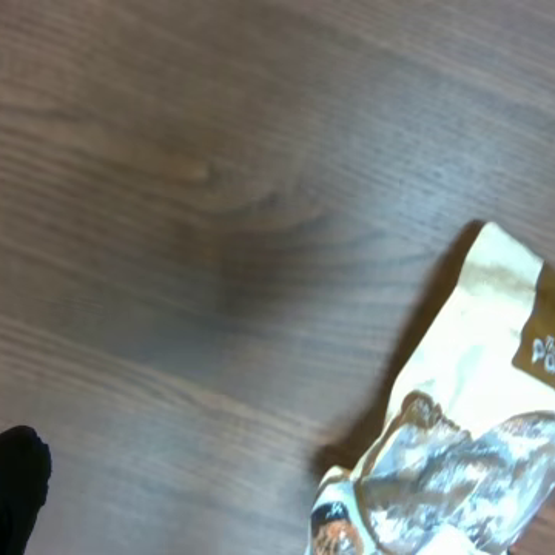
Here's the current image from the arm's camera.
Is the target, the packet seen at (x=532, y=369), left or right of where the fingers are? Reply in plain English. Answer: In this image, the packet seen at (x=532, y=369) sits on the gripper's right.
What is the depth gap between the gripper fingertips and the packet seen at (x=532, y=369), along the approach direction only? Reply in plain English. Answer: Measured along the approach axis, the fingertips are short of the packet seen at (x=532, y=369) by 15 centimeters.
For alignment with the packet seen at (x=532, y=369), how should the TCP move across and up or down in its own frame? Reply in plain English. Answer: The in-plane displacement from the gripper axis to the packet seen at (x=532, y=369) amounts to 12 centimeters right and 9 centimeters down.
